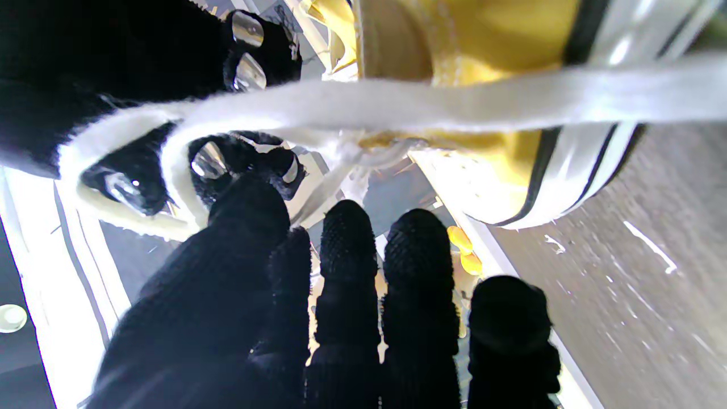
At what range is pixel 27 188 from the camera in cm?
82.5

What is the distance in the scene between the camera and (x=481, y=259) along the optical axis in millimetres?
476

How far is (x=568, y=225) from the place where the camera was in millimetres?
176

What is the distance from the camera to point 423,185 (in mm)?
524

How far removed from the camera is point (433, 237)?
0.370 ft

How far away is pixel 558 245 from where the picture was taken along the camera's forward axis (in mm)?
212

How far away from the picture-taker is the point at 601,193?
5.05 inches
